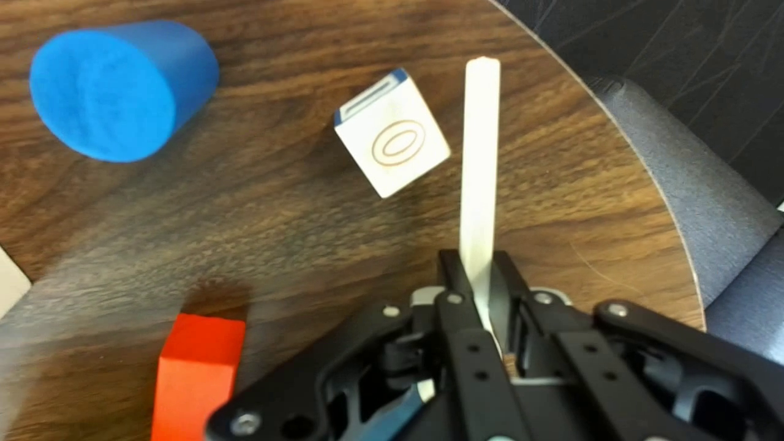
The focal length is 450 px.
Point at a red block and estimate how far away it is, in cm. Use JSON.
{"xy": [199, 380], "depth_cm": 18.0}
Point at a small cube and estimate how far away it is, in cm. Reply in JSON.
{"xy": [395, 138], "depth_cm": 15.1}
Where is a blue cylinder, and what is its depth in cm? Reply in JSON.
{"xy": [110, 91], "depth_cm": 10.3}
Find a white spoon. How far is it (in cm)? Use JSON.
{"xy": [479, 152], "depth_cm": 15.2}
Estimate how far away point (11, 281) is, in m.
0.174
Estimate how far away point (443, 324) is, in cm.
11.2
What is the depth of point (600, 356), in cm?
9.5
